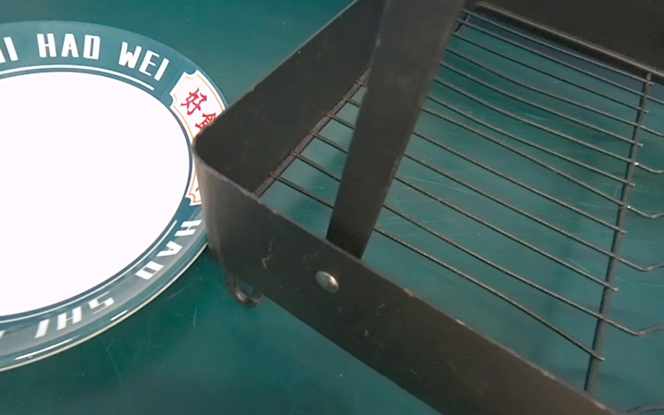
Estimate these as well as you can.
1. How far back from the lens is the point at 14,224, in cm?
17.6 centimetres
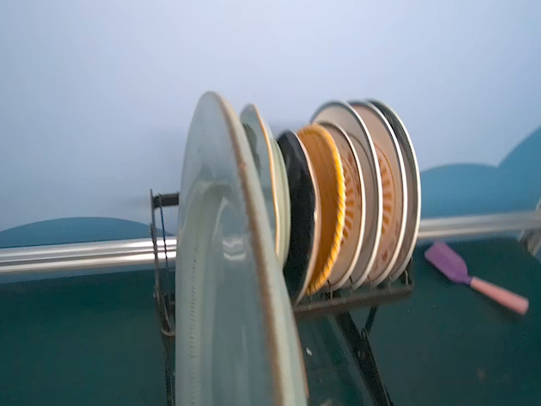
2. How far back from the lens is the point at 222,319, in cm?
16.9 centimetres
